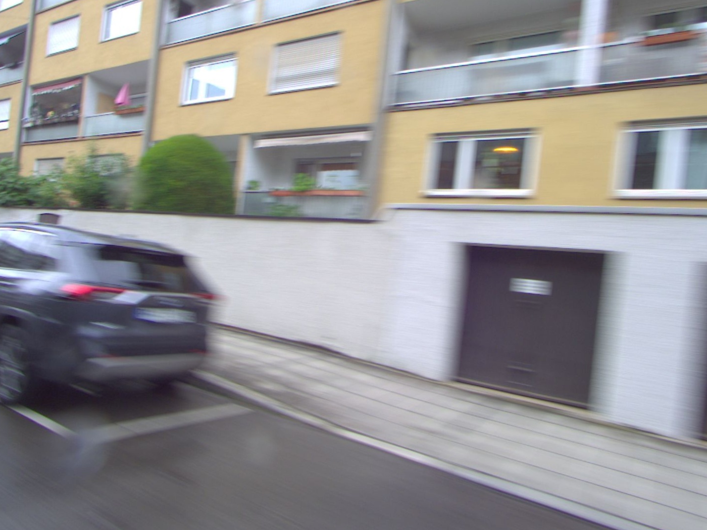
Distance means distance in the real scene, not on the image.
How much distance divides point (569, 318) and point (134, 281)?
18.4 feet

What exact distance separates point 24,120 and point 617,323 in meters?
24.7

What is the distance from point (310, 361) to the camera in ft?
26.0

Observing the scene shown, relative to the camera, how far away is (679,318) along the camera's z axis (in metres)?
5.83

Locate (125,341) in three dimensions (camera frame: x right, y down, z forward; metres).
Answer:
(-2.06, 0.67, 4.43)

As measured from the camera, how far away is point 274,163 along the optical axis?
1567 cm

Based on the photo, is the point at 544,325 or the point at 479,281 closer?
the point at 544,325

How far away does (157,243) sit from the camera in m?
11.2

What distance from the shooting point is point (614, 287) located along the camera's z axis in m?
6.32

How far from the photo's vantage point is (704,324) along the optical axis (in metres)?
5.88

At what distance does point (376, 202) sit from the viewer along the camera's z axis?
11929 millimetres

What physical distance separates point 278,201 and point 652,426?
10.5 m

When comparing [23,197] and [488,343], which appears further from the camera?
[23,197]

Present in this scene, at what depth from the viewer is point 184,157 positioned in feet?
40.2

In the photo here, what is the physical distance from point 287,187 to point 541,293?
1009 centimetres

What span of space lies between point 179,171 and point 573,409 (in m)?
9.82

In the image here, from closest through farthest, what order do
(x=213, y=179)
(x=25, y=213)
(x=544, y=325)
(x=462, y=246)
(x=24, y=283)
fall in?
(x=24, y=283), (x=544, y=325), (x=462, y=246), (x=213, y=179), (x=25, y=213)

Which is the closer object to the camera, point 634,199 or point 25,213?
point 634,199

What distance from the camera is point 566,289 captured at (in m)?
6.73

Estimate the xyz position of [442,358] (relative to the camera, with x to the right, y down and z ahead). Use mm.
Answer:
(1352, 1373, 7369)

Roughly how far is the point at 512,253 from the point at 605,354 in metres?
1.83

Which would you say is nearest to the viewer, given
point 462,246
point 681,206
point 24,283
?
point 24,283

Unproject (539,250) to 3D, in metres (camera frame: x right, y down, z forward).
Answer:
(2.59, -0.19, 6.75)
